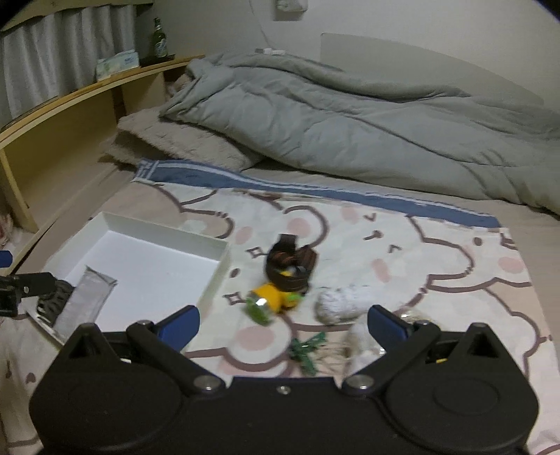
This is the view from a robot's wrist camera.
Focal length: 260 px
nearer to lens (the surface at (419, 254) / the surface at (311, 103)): surface at (419, 254)
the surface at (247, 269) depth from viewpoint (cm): 42.8
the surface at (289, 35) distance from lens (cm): 87.2
